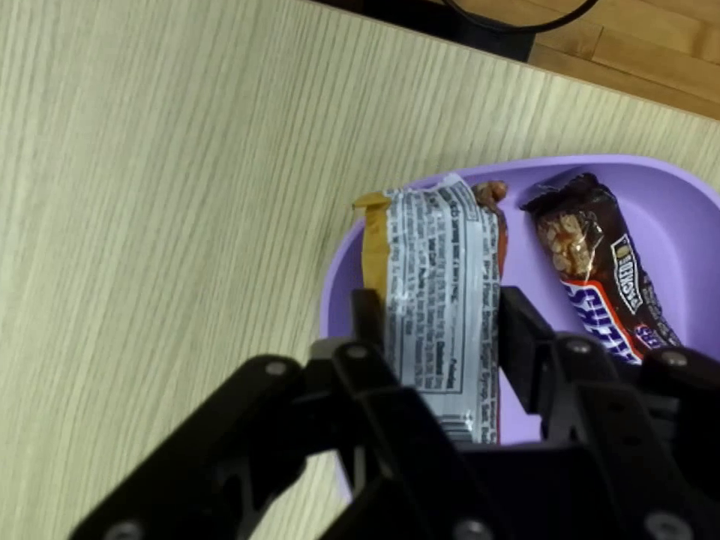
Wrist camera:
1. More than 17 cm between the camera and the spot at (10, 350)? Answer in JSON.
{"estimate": true}
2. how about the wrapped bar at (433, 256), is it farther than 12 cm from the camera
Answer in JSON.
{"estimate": true}
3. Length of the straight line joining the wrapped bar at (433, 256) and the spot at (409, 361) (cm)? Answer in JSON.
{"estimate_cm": 3.1}
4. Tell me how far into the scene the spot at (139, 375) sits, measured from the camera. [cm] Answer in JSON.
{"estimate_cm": 26.6}
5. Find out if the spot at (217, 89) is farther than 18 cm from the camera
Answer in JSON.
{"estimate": true}
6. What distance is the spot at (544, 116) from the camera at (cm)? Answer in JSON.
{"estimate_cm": 25.5}
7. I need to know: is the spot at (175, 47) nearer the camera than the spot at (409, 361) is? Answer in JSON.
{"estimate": false}
